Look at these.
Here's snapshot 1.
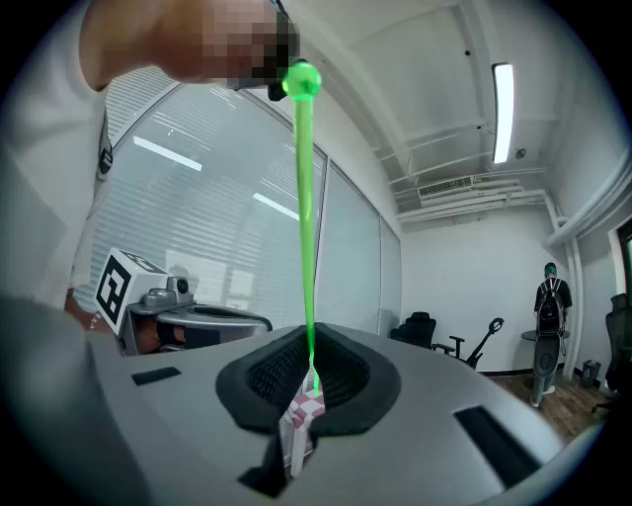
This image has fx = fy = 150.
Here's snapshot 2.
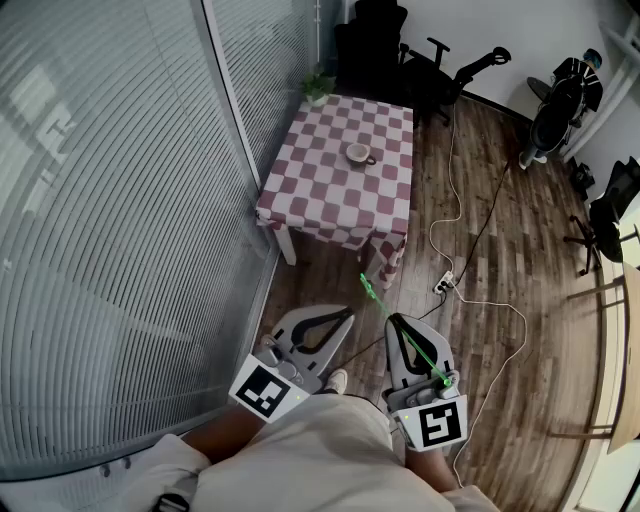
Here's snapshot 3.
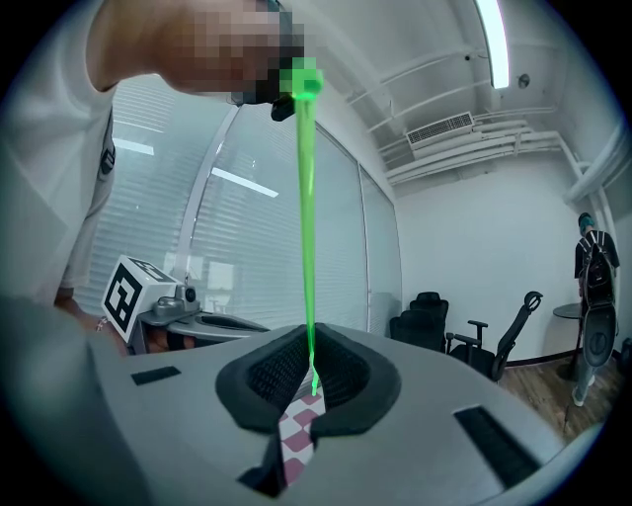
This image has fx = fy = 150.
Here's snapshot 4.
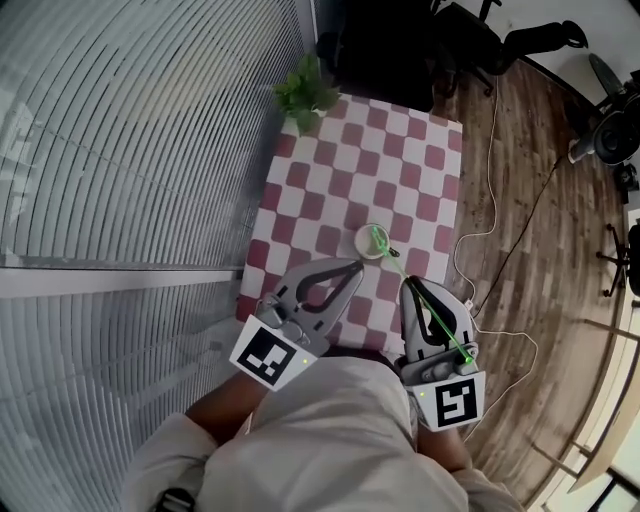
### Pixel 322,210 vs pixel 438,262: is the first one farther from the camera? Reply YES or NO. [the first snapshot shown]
NO.

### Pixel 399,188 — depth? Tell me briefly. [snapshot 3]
In camera coordinates, pixel 399,188 has a depth of 2.27 m.

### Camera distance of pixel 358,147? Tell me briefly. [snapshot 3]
Measured from the camera, pixel 358,147 is 1.42 m away.

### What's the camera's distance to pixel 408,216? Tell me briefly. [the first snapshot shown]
The distance between the lens and pixel 408,216 is 2.44 m.

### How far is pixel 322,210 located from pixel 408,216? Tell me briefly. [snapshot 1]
distance from pixel 322,210 to pixel 408,216 is roughly 2.22 m

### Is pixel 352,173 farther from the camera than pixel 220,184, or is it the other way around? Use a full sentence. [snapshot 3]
Between pixel 352,173 and pixel 220,184, the greater distance from the camera belongs to pixel 352,173.

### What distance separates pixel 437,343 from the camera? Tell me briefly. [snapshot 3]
Measured from the camera, pixel 437,343 is 0.92 m away.

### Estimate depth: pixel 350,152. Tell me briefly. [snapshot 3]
The photo places pixel 350,152 at a depth of 1.20 m.

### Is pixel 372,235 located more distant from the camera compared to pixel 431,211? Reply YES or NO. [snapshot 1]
NO.

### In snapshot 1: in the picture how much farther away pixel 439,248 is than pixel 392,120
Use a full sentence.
From the camera, pixel 439,248 is more distant than pixel 392,120 by 0.75 m.

